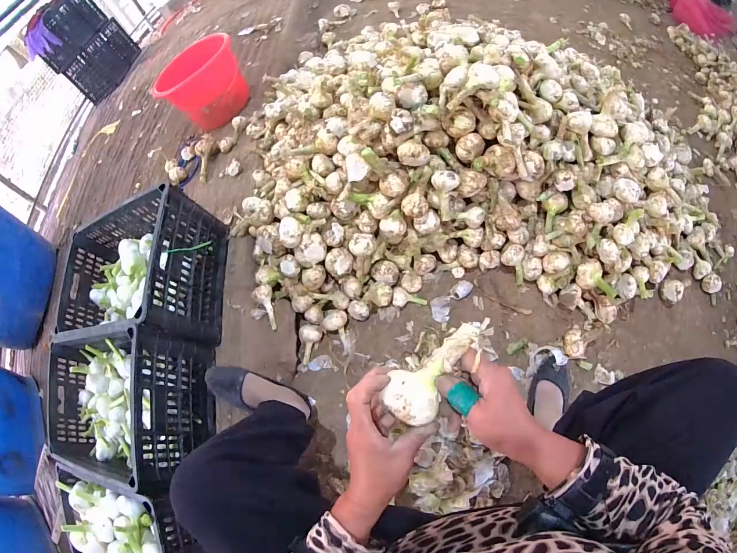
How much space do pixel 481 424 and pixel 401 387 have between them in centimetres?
7.9

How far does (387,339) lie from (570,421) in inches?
15.78

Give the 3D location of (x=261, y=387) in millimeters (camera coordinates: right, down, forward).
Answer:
(-197, 200, 607)

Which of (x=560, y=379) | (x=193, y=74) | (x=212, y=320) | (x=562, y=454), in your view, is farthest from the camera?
(x=193, y=74)

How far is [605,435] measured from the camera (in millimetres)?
348

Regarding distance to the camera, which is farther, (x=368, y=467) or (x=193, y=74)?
(x=193, y=74)

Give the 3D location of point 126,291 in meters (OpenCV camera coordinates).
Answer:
(-0.521, 0.025, 0.639)

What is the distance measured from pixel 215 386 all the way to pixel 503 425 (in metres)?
0.512

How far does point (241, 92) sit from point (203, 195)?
0.326 meters

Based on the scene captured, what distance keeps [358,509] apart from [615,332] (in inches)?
25.74

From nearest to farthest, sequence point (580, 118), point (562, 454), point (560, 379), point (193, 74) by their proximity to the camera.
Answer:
point (562, 454)
point (580, 118)
point (560, 379)
point (193, 74)

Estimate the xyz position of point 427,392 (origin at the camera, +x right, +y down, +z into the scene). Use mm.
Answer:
(52, 103, 304)

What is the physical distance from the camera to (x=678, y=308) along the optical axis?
0.596 meters

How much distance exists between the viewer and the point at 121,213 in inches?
25.39

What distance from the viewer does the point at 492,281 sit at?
72.3cm

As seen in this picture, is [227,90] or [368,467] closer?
[368,467]

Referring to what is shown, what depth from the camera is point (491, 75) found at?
0.521 metres

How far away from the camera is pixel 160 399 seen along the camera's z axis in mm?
513

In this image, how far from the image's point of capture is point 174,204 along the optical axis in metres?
0.614

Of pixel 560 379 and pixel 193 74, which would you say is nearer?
pixel 560 379

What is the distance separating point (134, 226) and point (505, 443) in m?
0.826

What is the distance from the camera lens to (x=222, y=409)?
2.074 ft

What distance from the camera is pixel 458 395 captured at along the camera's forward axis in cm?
30.0
